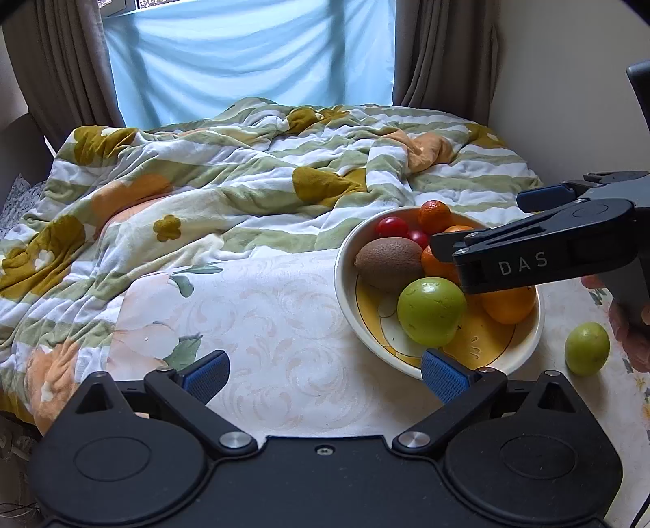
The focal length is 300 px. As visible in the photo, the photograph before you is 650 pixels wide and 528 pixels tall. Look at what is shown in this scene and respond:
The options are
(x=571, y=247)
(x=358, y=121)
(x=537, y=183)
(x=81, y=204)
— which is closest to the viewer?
(x=571, y=247)

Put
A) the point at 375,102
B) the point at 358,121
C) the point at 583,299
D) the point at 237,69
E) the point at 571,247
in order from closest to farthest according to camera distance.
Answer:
the point at 571,247 → the point at 583,299 → the point at 358,121 → the point at 237,69 → the point at 375,102

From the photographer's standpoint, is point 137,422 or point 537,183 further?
point 537,183

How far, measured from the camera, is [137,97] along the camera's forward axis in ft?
3.362

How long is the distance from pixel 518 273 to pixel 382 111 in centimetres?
114.7

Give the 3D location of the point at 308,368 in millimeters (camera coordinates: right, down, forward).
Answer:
(-14, 68, 237)

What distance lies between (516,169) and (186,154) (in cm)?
95.3

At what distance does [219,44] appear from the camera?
3.110ft

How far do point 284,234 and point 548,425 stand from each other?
1.891 ft

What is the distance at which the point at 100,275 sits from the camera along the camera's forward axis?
54.3 cm

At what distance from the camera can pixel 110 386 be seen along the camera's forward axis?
0.075 meters

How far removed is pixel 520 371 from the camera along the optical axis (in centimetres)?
22.1

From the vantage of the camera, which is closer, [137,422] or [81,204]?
[137,422]

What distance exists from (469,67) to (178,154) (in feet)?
4.075

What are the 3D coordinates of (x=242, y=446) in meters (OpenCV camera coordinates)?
(-0.018, 0.036, 0.059)

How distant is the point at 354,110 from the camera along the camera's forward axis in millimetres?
971

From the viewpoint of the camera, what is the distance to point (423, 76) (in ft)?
3.399

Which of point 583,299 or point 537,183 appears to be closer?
point 583,299

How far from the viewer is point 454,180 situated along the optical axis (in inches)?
29.02

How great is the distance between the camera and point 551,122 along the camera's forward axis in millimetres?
730

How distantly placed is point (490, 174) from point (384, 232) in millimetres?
667

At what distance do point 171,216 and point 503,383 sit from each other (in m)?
0.670

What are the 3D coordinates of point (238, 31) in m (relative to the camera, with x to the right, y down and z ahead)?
(-0.369, -1.083, 0.919)
